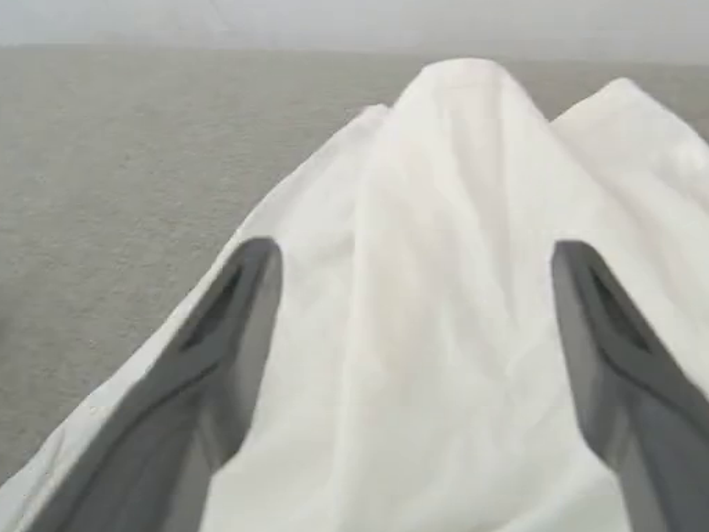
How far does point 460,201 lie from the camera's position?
0.967 ft

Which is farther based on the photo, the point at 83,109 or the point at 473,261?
the point at 83,109

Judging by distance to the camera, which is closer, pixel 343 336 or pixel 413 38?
pixel 343 336

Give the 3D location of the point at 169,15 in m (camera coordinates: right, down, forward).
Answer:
(-0.193, -0.259, 0.696)

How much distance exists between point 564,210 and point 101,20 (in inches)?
25.04

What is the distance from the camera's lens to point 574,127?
0.328 m

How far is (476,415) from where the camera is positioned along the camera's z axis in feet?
0.791

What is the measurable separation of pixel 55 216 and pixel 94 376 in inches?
5.03

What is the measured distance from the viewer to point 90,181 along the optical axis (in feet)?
1.324

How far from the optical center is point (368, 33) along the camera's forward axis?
61.2cm

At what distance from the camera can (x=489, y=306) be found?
0.865ft

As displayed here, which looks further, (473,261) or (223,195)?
(223,195)

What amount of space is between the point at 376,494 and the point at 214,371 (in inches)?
6.40

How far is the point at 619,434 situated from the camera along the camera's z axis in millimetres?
79

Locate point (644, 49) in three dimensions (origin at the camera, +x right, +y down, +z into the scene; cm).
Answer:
(23.3, -17.3, 51.2)

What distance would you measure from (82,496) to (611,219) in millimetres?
245

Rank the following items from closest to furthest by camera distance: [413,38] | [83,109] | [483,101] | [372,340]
[372,340] < [483,101] < [83,109] < [413,38]

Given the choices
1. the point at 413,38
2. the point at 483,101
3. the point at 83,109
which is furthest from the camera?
the point at 413,38

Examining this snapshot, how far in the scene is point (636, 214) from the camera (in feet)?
0.915

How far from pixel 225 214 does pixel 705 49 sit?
0.395 metres

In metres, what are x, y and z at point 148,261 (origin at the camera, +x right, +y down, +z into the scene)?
(-0.098, -0.003, 0.337)

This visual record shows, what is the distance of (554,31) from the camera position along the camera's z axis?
1.754 feet

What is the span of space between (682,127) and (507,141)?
0.084 m
